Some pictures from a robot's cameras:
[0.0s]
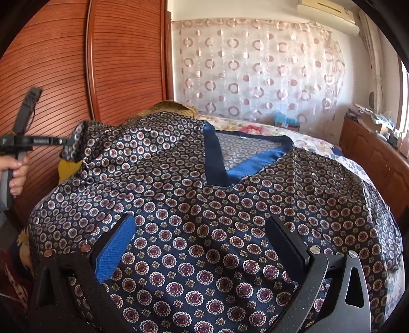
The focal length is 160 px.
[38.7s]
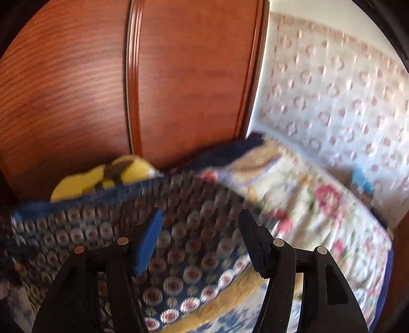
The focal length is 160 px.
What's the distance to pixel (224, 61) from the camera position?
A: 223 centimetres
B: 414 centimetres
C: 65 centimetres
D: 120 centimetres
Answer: C
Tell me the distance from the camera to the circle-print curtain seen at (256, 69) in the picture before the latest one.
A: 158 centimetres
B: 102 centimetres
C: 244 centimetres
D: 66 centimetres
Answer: A
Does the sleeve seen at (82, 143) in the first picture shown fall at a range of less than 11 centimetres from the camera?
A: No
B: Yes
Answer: A
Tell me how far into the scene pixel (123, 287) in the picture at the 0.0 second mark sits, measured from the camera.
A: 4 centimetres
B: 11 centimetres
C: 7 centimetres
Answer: B
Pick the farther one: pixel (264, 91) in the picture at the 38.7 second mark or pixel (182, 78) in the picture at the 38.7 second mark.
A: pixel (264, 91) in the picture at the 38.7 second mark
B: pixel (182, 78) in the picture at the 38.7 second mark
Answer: A
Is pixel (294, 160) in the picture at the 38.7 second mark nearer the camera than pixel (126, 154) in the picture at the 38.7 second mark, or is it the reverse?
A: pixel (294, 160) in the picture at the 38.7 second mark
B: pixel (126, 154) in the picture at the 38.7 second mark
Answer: B
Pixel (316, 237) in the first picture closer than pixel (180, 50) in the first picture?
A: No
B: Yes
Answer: B
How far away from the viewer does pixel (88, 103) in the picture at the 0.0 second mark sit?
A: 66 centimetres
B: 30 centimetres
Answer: A
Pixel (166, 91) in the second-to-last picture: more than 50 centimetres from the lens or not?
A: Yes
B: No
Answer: A
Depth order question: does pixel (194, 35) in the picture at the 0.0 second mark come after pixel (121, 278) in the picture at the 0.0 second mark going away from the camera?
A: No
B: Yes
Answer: B
